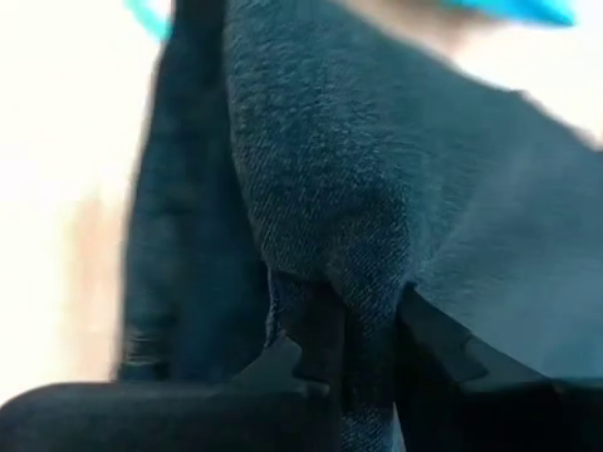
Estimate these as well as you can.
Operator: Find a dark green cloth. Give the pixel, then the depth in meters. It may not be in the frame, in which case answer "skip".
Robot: (x=341, y=283), 0.092 m
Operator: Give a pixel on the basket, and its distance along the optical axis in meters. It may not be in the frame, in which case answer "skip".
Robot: skip
